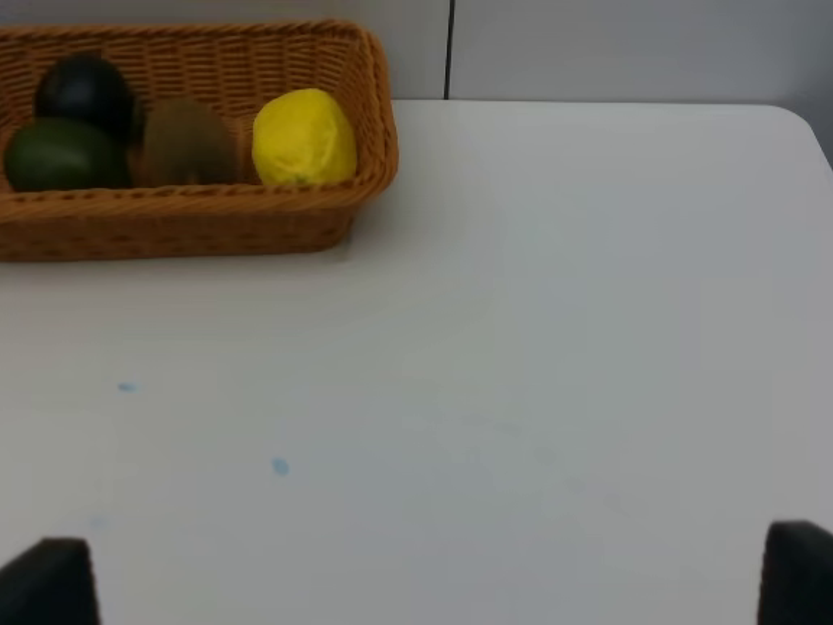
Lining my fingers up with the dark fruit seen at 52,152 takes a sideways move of 0.188 meters to the left.
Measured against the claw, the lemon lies left.
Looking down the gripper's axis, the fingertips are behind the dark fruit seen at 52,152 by 0.374 meters.
